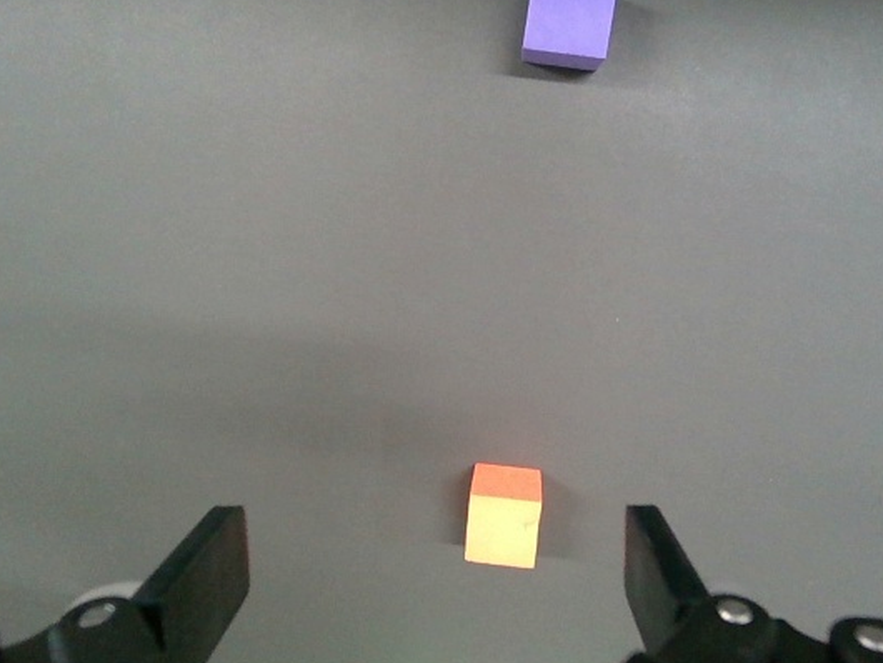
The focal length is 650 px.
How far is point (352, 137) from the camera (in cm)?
54.9
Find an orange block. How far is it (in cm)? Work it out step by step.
Pixel: (503, 515)
Opposite edges: (498, 564), (508, 467)
Size in the image = √((508 - 498)² + (564 - 467)²) = 98 px
Real size ≈ 8.3 cm
Depth = focal length × real size / size in the image = 650 × 8.3 / 98 = 55.1 cm
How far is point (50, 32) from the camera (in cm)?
55.4
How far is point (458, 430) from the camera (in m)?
0.59
